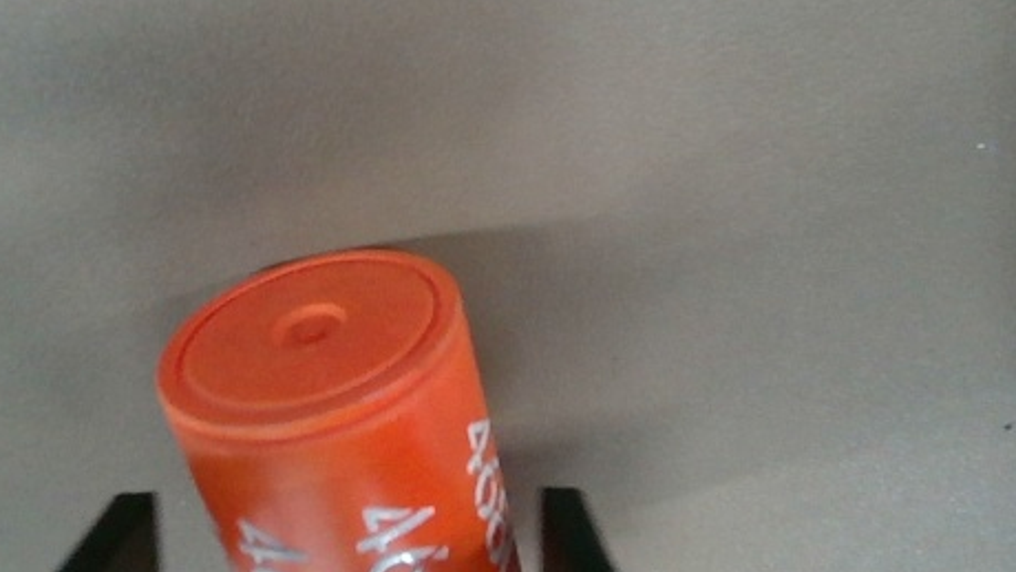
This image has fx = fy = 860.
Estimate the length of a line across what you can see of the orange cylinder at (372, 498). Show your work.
True size ~ 4.1 cm
Edges: (220, 534), (497, 469)
Size in the image = sqrt((497 - 220)**2 + (534 - 469)**2) = 285 px
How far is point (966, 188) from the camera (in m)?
0.141
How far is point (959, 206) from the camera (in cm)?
14.2
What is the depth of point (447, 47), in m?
0.131
